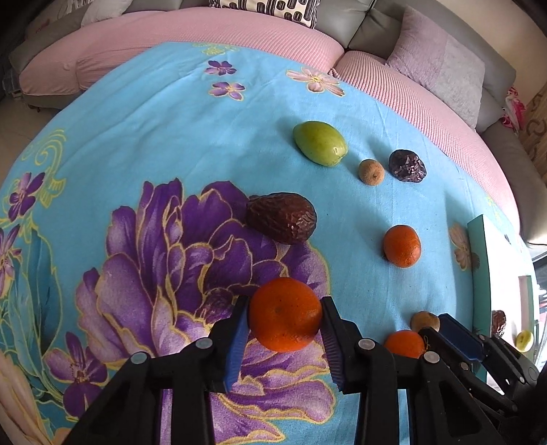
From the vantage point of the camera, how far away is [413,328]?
0.448 feet

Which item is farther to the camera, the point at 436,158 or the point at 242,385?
the point at 436,158

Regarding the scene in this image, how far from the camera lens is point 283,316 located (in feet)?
0.323

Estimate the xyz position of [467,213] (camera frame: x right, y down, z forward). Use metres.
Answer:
(0.292, -0.022, 0.242)

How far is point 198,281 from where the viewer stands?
121 millimetres

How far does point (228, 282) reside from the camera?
0.412 feet

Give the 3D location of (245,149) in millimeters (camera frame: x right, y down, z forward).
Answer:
(-24, -61, 178)

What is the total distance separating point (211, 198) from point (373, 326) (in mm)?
145

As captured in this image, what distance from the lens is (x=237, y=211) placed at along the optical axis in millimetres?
148

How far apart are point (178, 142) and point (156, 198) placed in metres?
0.056

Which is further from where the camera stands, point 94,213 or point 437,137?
point 437,137

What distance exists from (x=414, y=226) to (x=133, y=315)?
0.248 m

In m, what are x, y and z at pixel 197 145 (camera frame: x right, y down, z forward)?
(-0.061, -0.063, 0.167)

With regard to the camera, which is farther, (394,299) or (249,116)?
(249,116)

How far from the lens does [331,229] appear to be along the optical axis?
16.3cm

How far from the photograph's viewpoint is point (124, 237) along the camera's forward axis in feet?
0.390

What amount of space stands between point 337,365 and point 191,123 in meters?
0.204

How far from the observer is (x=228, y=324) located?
0.302 feet

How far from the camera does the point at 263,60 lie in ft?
0.884

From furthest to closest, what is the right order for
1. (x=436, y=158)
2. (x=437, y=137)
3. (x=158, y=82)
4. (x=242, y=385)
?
(x=437, y=137) > (x=436, y=158) > (x=158, y=82) > (x=242, y=385)

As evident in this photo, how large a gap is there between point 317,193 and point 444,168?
264 millimetres

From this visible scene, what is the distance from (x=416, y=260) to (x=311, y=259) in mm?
88

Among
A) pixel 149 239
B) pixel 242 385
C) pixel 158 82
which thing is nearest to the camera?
pixel 242 385
